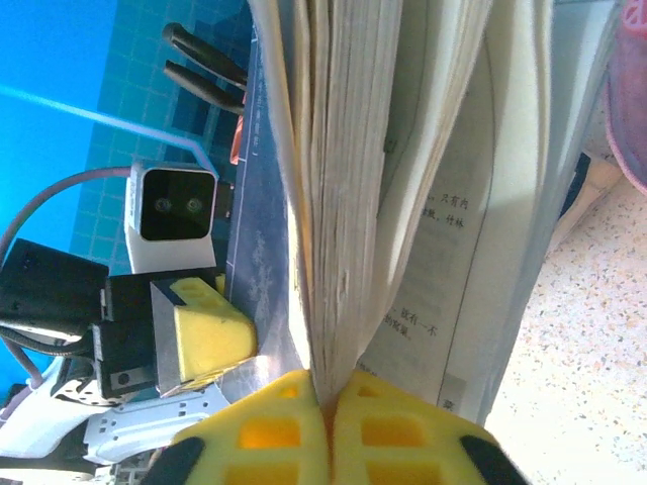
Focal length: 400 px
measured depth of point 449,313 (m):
0.089
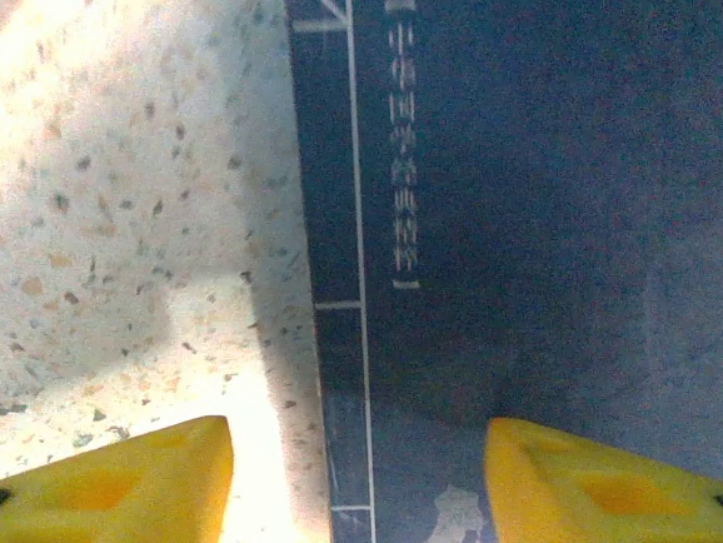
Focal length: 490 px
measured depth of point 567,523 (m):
0.060
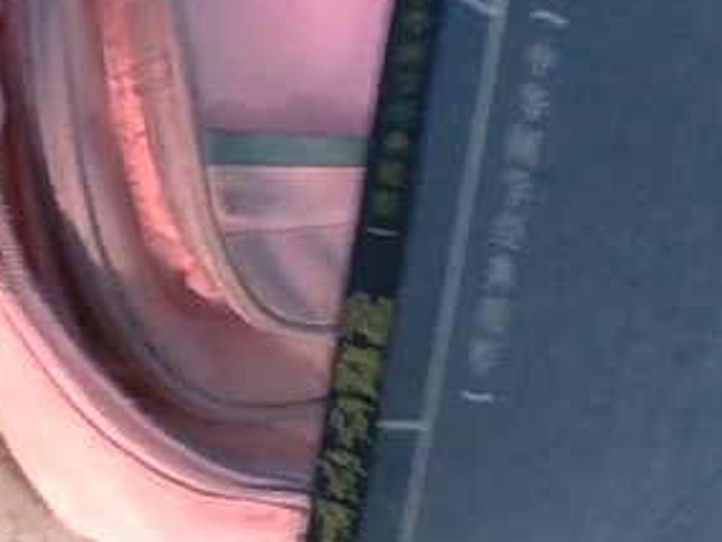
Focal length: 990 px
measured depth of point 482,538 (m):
0.125
